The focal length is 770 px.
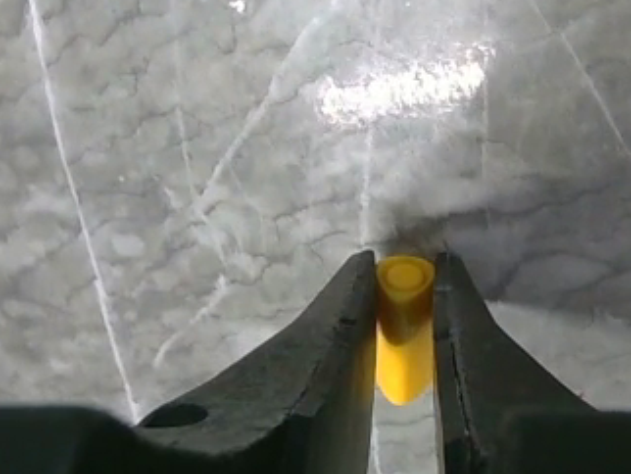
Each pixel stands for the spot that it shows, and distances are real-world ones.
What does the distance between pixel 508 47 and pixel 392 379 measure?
0.231 feet

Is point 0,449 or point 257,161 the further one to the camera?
point 257,161

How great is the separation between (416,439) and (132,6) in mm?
113

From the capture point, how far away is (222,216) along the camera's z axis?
17.0 cm

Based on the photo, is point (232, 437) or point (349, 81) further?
point (349, 81)

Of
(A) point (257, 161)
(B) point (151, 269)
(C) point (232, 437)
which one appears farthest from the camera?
(B) point (151, 269)

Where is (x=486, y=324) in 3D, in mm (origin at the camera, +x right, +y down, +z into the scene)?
(24, 12, 105)

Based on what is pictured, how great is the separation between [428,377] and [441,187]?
1.62 inches

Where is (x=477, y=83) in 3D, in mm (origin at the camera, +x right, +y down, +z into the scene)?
(27, -26, 124)

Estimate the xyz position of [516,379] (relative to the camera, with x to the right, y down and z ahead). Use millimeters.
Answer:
(22, 16, 85)

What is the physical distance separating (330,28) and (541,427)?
0.108 m

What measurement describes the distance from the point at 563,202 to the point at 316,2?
0.055 meters

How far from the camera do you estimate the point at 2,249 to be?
0.708 ft

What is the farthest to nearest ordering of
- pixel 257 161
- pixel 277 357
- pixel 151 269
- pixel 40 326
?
pixel 40 326
pixel 151 269
pixel 257 161
pixel 277 357

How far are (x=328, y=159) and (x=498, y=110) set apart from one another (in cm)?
3.7

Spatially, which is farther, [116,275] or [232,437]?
[116,275]

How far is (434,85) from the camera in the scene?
128 mm

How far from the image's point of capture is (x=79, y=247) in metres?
0.200

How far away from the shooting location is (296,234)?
0.534 feet

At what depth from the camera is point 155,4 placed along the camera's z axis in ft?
0.483

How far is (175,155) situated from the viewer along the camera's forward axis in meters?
0.167

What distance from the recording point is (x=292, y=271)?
0.170 metres

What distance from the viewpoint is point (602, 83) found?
0.374 ft
